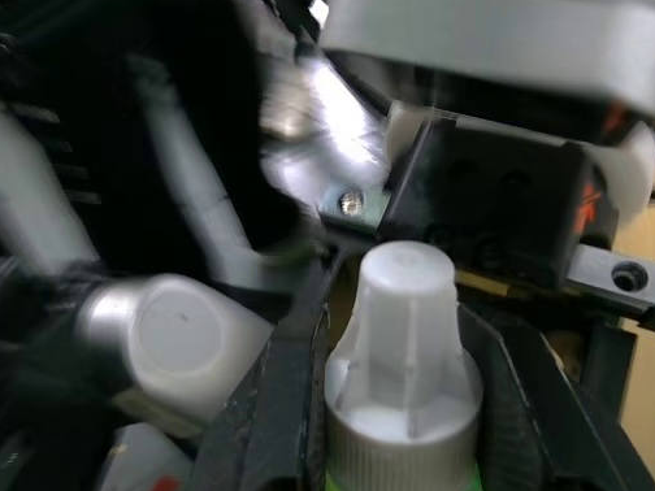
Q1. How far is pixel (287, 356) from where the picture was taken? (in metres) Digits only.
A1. 0.07

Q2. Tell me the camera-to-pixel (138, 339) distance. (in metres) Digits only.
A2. 0.31

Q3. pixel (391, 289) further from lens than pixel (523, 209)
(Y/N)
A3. N.

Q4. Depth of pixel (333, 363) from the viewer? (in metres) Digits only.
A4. 0.08

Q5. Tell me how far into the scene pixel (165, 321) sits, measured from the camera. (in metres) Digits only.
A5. 0.33

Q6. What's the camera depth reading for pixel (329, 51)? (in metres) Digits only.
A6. 0.08

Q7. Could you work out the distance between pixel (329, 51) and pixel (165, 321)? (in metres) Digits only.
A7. 0.28

